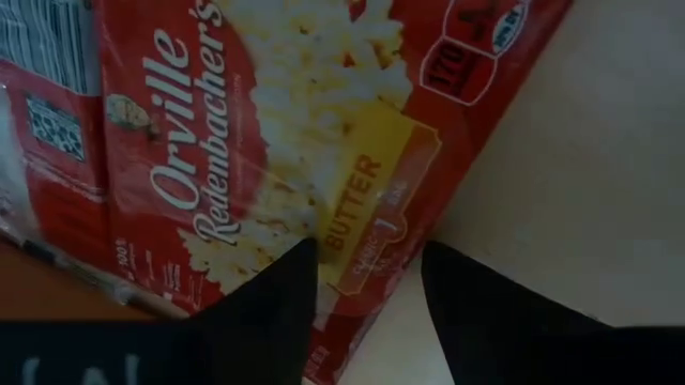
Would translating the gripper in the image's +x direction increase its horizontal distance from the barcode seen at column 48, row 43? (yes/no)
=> Yes.
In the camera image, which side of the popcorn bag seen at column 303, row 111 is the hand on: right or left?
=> Right.
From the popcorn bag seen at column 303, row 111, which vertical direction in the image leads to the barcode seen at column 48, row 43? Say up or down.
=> Up.
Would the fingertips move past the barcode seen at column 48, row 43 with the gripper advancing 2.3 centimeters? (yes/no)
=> Yes.
